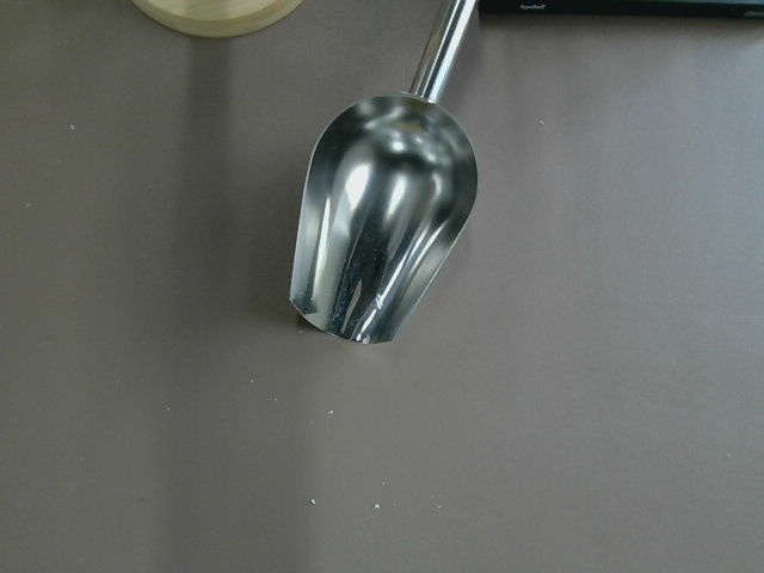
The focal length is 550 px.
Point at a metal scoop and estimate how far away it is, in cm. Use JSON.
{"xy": [382, 240], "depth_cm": 32.8}
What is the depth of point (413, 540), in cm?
34.0
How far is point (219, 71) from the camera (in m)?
0.356
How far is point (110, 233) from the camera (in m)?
0.350
